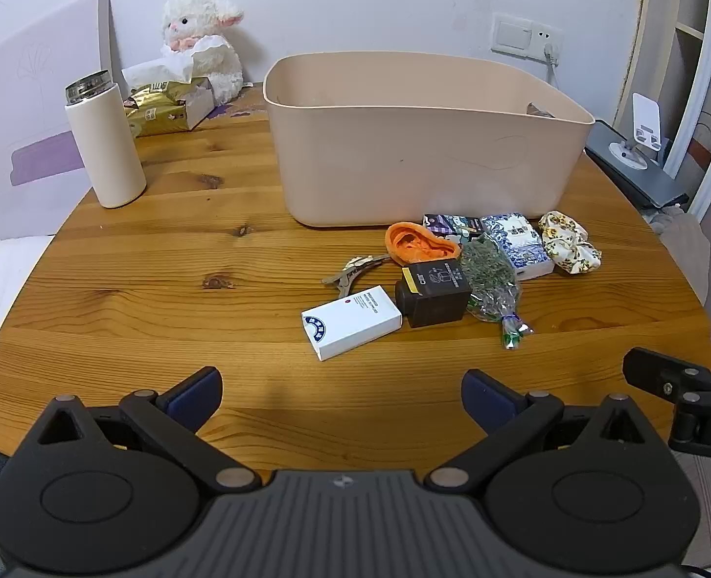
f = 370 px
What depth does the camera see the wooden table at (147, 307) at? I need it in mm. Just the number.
259
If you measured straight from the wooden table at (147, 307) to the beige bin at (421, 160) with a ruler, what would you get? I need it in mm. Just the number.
245
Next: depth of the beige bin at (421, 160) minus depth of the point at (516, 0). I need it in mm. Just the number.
-258
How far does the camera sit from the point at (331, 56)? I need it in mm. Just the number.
358
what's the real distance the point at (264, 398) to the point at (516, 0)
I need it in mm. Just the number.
827
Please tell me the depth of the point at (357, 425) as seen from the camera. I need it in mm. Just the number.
204
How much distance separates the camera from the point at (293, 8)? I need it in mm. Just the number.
539
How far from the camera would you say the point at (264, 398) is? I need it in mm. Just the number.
214
